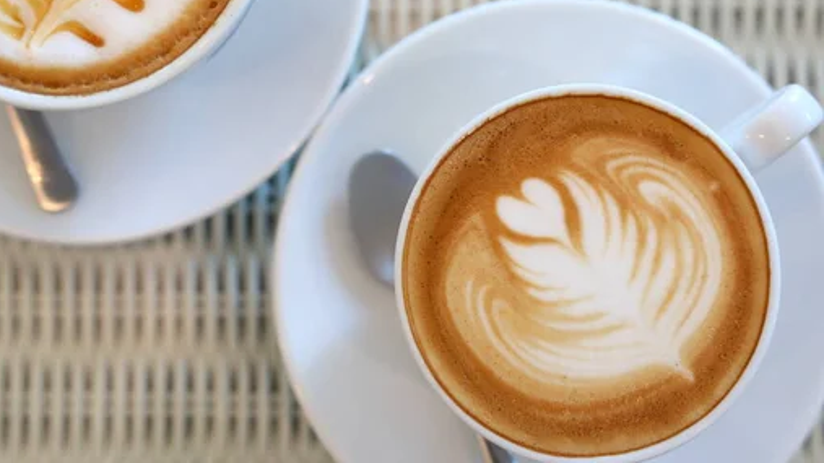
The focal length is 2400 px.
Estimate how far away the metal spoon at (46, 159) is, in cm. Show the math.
Edges: (26, 109), (64, 211)
Physical size parallel to the image plane ≈ 2.9 cm
Apparent size = sqrt((64 - 26)^2 + (211 - 109)^2) = 109 px
Depth = focal length * physical size / apparent size = 2400 * 2.9 / 109 = 63.9 cm
